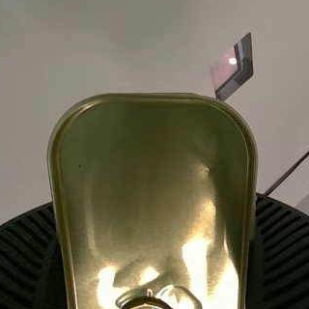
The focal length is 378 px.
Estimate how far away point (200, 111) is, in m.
0.098
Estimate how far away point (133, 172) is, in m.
0.102
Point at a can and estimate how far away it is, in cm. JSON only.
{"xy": [153, 194], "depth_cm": 10.4}
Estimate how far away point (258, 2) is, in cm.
32.3
